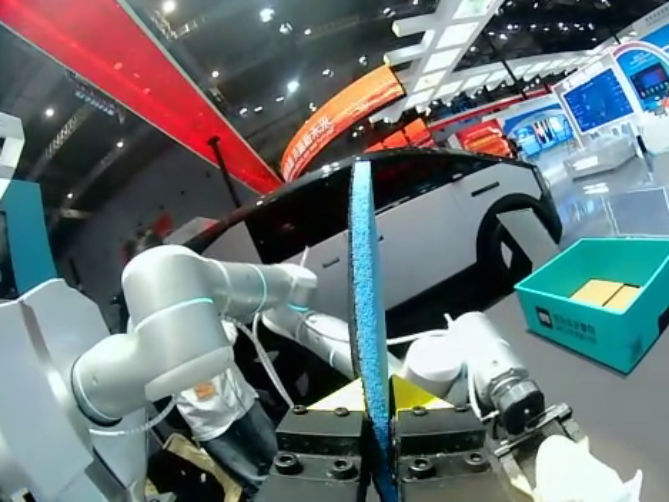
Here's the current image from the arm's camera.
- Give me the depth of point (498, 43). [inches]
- 226.2in
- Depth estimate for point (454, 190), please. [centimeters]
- 264.1cm
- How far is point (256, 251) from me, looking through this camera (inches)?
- 109.5in
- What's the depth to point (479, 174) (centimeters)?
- 262.0cm
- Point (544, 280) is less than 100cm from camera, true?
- yes
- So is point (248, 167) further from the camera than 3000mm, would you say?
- yes
